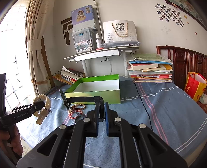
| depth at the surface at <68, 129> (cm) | 6.1 |
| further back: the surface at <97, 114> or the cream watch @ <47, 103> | cream watch @ <47, 103> |
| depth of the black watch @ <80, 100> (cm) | 14.1 |
